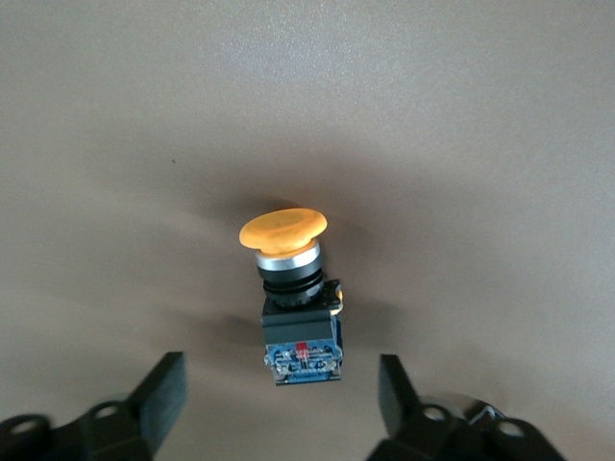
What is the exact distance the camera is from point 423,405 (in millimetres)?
112

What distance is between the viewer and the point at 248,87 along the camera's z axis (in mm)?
164

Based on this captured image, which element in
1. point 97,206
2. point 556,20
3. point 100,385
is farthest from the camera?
point 100,385

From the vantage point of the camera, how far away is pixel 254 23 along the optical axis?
0.156m

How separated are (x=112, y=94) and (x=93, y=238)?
0.238 feet

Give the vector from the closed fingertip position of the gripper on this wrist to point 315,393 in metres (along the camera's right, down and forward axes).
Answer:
(0.014, 0.032, 0.048)

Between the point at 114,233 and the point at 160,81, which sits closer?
the point at 160,81

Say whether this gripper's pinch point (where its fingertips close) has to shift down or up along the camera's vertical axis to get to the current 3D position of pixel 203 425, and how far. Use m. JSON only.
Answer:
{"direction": "down", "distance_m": 0.057}

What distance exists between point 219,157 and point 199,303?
79mm

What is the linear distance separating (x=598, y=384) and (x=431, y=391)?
8.9cm

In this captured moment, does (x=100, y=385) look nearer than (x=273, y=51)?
No

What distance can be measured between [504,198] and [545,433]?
0.474ft

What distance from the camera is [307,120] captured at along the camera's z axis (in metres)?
0.167

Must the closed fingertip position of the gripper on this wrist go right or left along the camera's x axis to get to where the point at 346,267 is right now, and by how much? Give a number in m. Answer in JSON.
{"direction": "right", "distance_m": 0.029}

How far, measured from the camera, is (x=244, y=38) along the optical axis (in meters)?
0.158

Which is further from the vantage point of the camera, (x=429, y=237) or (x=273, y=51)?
(x=429, y=237)

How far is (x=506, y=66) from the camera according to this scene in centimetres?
15.6

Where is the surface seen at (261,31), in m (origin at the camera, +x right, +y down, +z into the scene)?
(-0.020, -0.085, 0.157)

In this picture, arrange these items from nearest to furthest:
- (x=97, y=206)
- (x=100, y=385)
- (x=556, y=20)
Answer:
(x=556, y=20)
(x=97, y=206)
(x=100, y=385)

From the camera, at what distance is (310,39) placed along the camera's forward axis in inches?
6.17

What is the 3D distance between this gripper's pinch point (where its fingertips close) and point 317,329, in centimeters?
2.2

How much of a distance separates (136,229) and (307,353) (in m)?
0.105

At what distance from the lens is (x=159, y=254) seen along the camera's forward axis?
0.624ft

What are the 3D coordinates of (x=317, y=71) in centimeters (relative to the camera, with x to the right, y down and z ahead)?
(0.3, -7.0, 16.0)

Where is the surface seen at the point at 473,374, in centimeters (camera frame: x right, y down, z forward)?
(9.0, 7.8, 20.2)

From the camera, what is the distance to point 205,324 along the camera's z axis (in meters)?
0.201
